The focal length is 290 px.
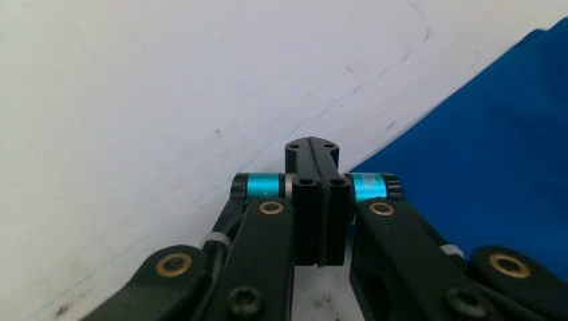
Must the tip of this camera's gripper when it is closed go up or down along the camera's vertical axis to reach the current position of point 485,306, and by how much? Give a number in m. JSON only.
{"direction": "down", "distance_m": 0.016}

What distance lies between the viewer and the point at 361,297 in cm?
7.8

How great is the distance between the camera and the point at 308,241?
8.5 centimetres

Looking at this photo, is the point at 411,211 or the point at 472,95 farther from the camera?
the point at 472,95

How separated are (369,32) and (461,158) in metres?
0.091

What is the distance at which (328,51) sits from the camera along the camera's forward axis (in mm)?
160

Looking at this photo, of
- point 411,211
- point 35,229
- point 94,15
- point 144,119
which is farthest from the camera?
point 94,15

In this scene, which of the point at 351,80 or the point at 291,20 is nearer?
the point at 351,80

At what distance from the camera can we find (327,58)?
0.158 m

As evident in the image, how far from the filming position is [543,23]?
18.0 centimetres

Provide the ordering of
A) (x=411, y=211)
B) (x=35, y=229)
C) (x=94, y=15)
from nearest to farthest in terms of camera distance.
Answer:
(x=411, y=211) < (x=35, y=229) < (x=94, y=15)

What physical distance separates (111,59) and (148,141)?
59 mm

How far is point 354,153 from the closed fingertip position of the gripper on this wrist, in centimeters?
2.8

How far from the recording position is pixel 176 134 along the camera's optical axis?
130mm

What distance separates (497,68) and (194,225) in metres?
0.168

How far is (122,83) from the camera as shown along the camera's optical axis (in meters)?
0.144

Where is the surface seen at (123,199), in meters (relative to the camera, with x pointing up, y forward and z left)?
(-0.016, 0.114, 0.063)

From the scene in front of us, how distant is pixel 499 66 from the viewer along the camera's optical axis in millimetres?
153

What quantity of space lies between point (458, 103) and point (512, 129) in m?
0.025

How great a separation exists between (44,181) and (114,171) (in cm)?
2.7

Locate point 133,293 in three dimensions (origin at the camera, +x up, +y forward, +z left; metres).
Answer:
(-0.023, 0.051, 0.027)

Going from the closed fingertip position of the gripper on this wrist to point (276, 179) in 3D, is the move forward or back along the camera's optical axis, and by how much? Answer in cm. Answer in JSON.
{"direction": "back", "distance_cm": 2.6}

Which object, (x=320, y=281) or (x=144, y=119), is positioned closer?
(x=320, y=281)

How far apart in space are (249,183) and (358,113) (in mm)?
75

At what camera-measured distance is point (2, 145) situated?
12.5 cm

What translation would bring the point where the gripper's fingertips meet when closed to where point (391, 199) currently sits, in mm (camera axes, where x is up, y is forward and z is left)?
(-4, -29, -22)

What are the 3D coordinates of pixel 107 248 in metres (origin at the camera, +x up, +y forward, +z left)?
(-0.032, 0.105, 0.064)
